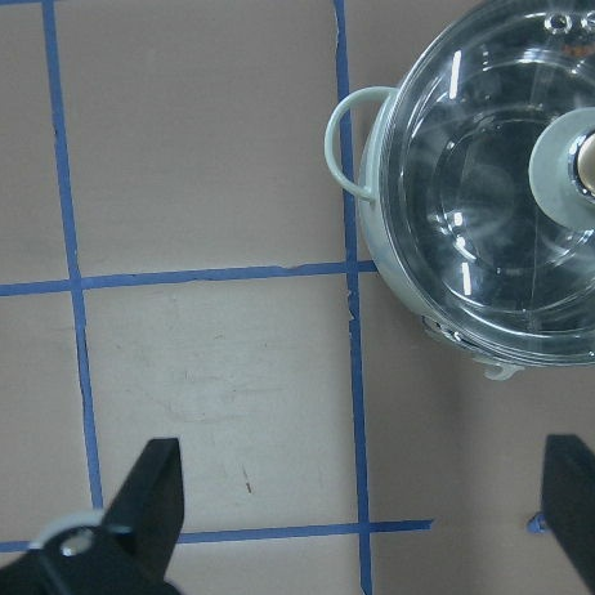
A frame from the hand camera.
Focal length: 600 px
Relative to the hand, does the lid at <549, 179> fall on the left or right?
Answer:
right
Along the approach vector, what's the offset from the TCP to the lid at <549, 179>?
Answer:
0.202 metres
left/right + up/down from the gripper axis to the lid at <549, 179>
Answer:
0.114 metres right and 0.071 metres up
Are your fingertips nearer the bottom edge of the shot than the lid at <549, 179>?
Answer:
yes
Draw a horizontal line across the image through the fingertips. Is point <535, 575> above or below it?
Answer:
below
